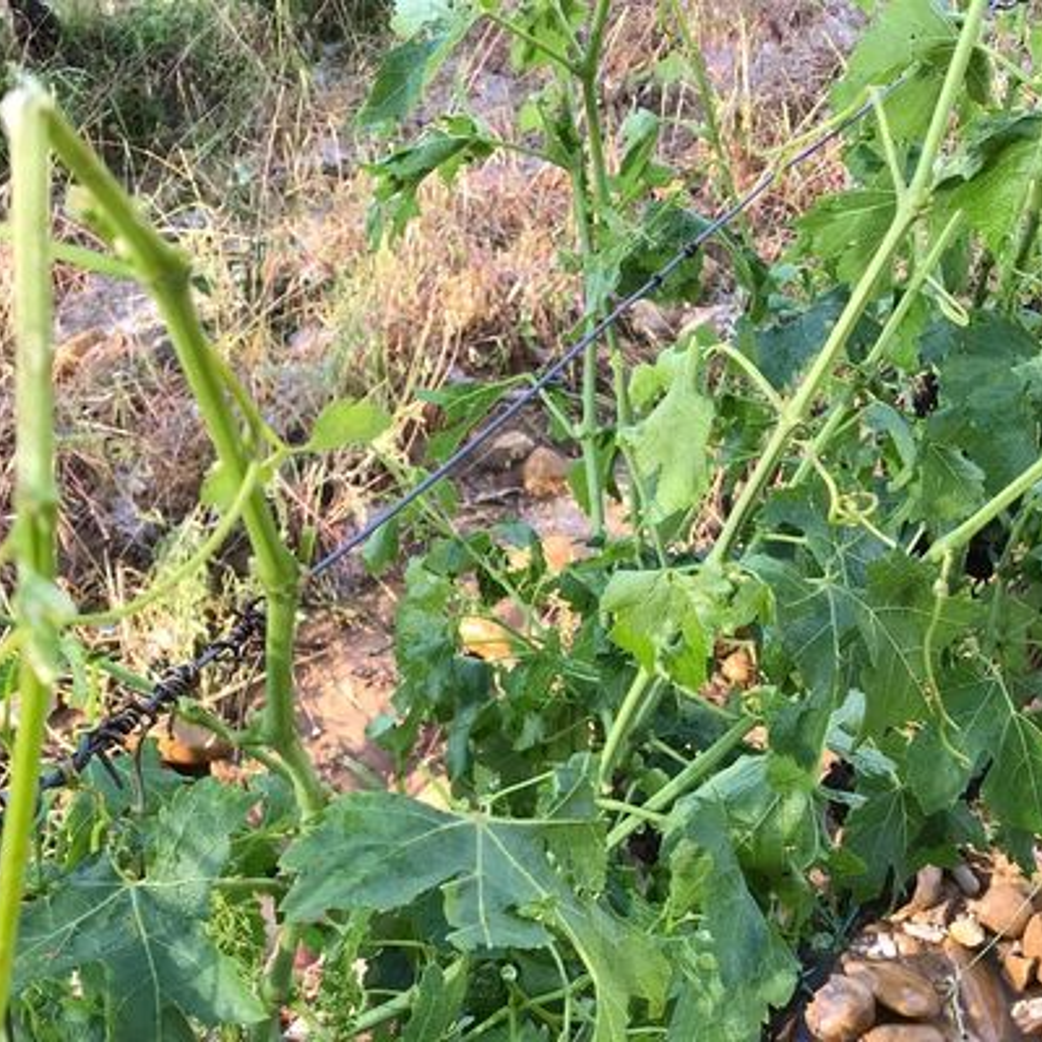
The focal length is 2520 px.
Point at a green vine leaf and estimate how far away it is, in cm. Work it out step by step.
Position in the image: (670, 431)
Edge pixels: (670, 517), (675, 350)
Size in the image = √((675 - 670)² + (517 - 350)²) = 167 px
Physical size ≈ 10.0 cm
Depth = focal length × physical size / size in the image = 2520 × 10.0 / 167 = 150.9 cm
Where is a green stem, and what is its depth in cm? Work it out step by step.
Position in the image: (222, 436)
Edge pixels: (56, 113), (321, 806)
Size in the image = √((321 - 56)² + (806 - 113)²) = 742 px
Physical size ≈ 32.2 cm
Depth = focal length × physical size / size in the image = 2520 × 32.2 / 742 = 109.4 cm
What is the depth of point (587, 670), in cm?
184.8
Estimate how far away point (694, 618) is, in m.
1.461
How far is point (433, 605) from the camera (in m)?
1.907
